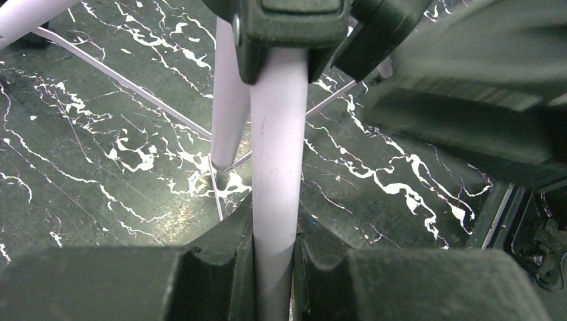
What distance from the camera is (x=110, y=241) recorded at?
0.789ft

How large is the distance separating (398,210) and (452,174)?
0.091m

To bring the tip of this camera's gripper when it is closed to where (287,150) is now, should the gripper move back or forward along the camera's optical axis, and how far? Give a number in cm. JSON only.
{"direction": "back", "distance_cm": 7.9}

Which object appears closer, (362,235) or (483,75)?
(483,75)

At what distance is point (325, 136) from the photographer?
0.316m

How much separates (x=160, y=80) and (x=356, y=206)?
23.8 centimetres

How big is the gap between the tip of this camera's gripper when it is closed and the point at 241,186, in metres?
0.134

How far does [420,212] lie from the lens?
0.319 metres

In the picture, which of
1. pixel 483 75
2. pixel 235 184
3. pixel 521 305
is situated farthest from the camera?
pixel 235 184

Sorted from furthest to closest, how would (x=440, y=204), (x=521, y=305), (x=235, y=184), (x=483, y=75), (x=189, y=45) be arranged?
(x=440, y=204) → (x=189, y=45) → (x=235, y=184) → (x=483, y=75) → (x=521, y=305)

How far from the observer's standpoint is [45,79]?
0.262m

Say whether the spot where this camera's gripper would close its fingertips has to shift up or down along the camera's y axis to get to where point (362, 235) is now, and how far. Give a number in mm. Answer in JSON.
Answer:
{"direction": "down", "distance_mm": 56}

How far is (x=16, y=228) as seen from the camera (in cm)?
22.7

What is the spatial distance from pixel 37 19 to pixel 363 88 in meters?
0.303

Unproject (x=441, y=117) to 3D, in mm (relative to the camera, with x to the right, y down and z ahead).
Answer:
(57, -16, 99)

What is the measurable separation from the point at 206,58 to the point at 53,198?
0.193m

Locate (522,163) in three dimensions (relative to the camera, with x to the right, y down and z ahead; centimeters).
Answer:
(8.6, 0.0, 10.1)

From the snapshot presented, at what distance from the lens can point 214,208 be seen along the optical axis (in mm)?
268

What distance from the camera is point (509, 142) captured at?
0.323ft

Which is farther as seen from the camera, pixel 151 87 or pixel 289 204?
pixel 151 87

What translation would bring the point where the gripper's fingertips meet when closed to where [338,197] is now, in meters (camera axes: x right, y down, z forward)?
(0.065, 0.018, 0.151)

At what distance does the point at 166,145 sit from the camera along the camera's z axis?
273 millimetres

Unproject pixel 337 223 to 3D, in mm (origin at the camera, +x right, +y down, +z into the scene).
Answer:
(60, 60, 293)

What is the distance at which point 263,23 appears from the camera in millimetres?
48

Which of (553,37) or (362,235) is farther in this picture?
(362,235)

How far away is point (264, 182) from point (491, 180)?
0.390 meters

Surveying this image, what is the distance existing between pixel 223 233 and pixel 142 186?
0.653ft
